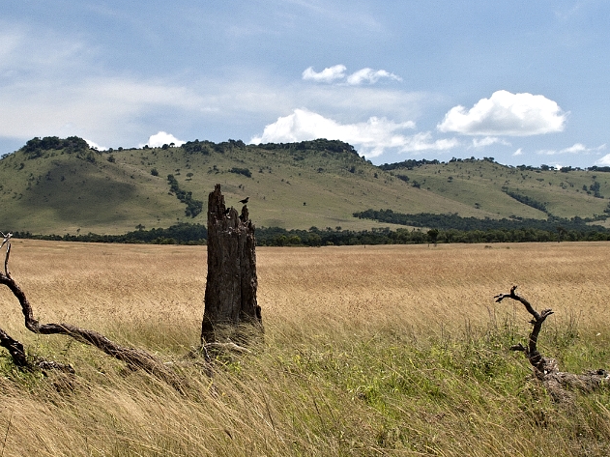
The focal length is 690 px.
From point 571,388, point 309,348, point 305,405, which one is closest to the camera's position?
point 305,405

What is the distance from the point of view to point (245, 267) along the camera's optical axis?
9.87m

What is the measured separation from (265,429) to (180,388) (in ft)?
6.04

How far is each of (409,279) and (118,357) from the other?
1911cm

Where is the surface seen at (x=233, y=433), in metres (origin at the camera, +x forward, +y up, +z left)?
(5.14, -1.53, 0.55)

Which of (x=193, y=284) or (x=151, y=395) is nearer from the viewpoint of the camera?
(x=151, y=395)

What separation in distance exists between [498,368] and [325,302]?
8.08m

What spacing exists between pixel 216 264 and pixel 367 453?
5.13 m

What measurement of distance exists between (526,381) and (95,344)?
4.53m

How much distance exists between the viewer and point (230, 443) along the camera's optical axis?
5.00m

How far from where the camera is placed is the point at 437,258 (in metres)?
45.2

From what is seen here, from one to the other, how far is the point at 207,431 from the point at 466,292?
1620cm

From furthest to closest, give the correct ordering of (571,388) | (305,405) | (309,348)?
(309,348)
(571,388)
(305,405)

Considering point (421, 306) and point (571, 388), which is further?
point (421, 306)

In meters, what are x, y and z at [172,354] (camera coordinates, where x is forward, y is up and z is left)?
(10.77, -1.99, 2.11)

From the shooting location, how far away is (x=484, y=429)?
5.37m

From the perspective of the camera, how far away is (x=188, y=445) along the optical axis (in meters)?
4.99

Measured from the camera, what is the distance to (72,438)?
197 inches

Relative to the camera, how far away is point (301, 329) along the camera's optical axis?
12522mm

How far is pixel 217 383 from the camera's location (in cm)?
672

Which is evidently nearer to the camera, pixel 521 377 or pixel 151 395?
pixel 151 395

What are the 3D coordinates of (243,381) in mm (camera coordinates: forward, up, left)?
(6714, -1487, 625)

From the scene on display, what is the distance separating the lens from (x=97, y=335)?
731cm
